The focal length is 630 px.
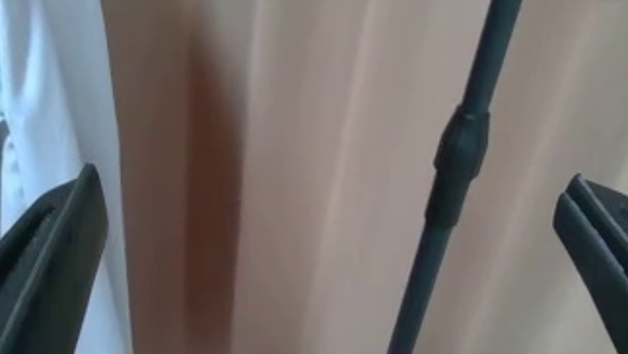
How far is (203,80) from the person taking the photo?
718 mm

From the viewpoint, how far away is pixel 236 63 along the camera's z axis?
70.8cm

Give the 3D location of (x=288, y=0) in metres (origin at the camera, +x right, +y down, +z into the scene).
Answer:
(-0.027, -0.182, 0.670)

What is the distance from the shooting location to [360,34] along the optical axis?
0.684 metres

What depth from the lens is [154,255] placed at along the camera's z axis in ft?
2.777

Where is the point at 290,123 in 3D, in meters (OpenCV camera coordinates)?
(-0.028, -0.061, 0.739)

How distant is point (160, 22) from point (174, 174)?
7.41 inches

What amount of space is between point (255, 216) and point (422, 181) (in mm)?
215

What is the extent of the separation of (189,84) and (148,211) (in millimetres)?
188

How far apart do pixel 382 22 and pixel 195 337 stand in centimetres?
53.1

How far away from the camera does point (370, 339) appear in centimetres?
88.7

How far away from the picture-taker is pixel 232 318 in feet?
2.947

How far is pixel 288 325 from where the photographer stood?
896 millimetres

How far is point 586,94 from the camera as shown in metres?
0.653

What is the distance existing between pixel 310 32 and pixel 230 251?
0.316 metres

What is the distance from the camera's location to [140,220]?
0.823m

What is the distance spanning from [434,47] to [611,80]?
17.7 centimetres

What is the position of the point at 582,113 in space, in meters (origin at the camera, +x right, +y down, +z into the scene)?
(0.274, -0.064, 0.663)
